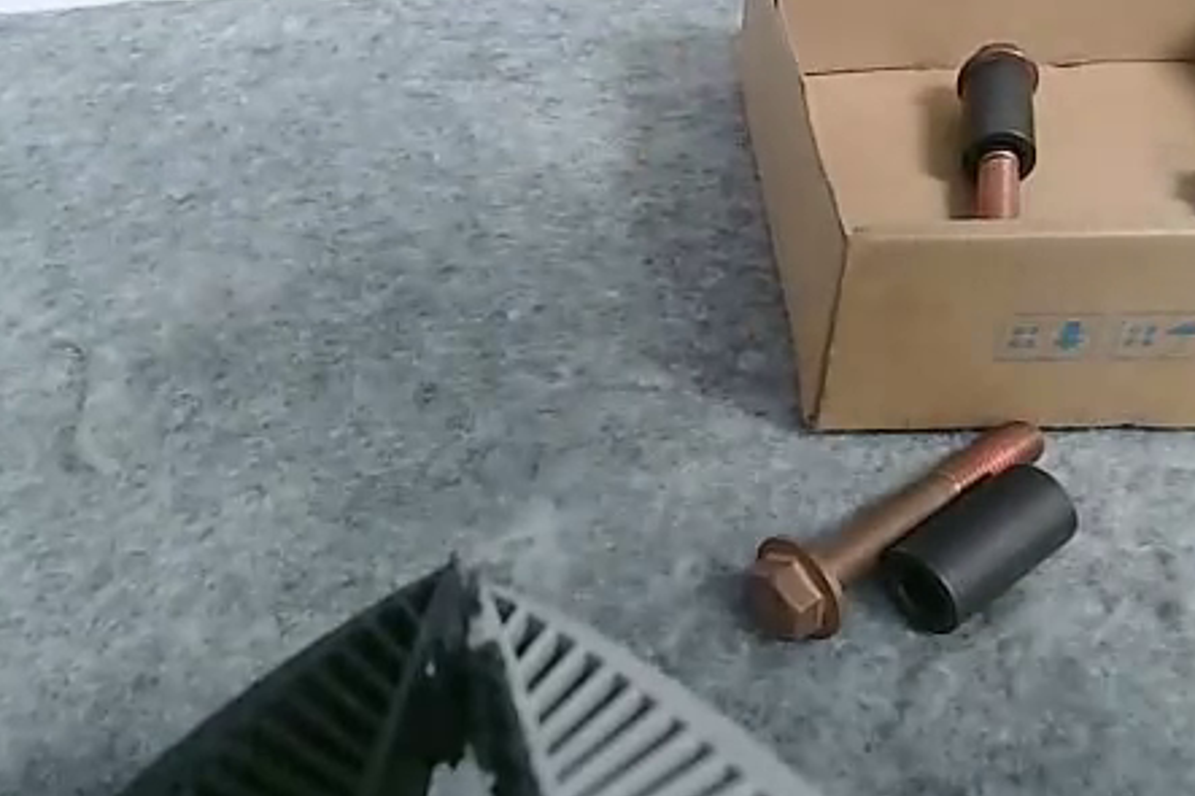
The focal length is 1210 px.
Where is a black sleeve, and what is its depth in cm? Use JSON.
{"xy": [977, 549], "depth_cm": 21.7}
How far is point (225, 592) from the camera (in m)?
0.24
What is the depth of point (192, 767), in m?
0.10
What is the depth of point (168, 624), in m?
0.23
